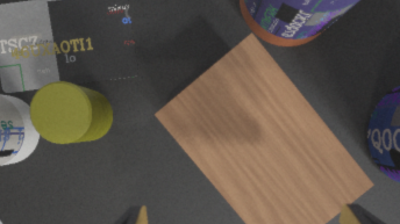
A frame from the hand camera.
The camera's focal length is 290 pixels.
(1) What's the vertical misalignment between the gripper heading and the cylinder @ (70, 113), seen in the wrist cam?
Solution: Up: 1.1 cm
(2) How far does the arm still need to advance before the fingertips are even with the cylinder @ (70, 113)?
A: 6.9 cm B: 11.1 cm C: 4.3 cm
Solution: A: 6.9 cm
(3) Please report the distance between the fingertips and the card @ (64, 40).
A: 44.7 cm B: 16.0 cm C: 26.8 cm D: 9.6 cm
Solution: B: 16.0 cm
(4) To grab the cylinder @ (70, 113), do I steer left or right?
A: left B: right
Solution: A: left
